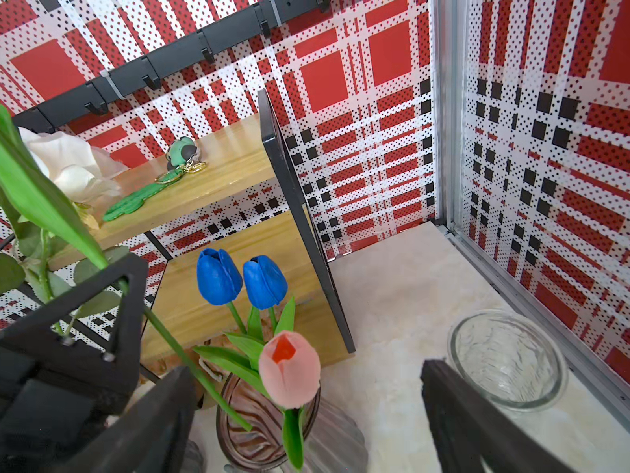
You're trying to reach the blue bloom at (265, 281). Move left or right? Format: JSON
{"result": "left"}
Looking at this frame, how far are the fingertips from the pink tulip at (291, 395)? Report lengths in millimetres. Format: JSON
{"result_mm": 53}
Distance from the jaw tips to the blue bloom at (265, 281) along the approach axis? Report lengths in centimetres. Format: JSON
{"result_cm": 11.5}
